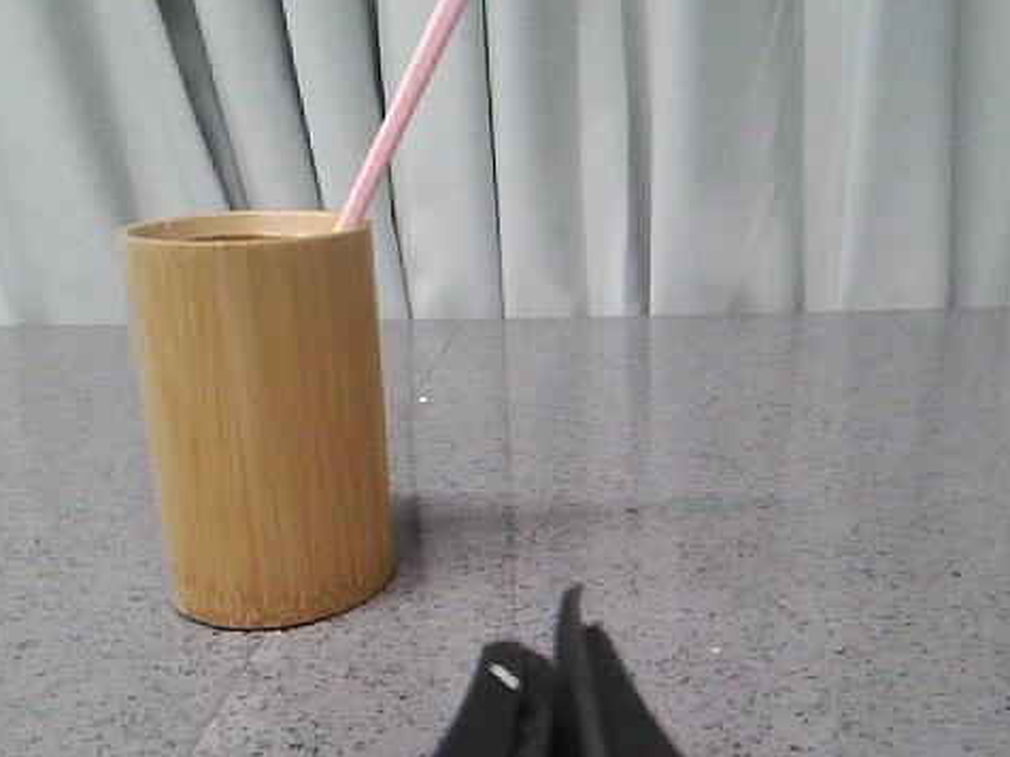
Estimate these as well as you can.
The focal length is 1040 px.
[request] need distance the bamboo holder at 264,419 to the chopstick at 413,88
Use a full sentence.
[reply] Taking depth into account, the bamboo holder at 264,419 and the chopstick at 413,88 are 11.6 cm apart.
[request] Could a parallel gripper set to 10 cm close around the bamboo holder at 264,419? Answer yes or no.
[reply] yes
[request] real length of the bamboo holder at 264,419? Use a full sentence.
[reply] From one end to the other, the bamboo holder at 264,419 is roughly 15.0 cm.
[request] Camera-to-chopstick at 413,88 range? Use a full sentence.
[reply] The distance between the lens and the chopstick at 413,88 is 33.6 cm.
